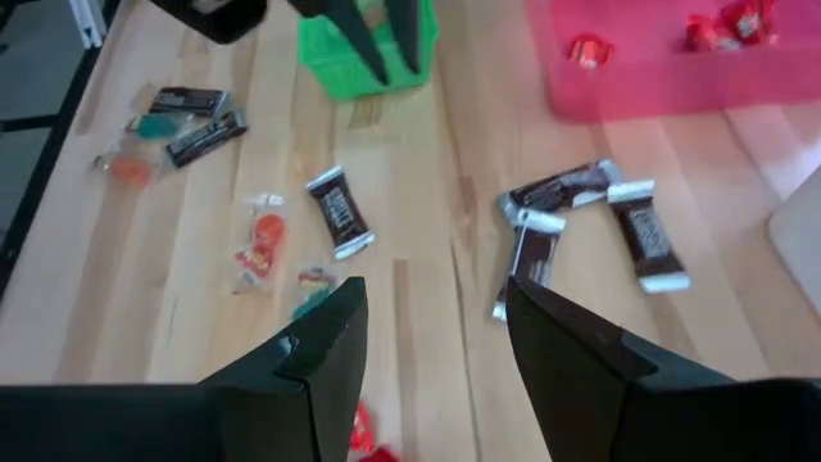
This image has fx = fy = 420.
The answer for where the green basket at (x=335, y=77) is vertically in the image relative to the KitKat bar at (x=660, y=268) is up.
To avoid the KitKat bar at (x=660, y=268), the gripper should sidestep left.
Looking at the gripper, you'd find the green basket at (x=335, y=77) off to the left in this shot.
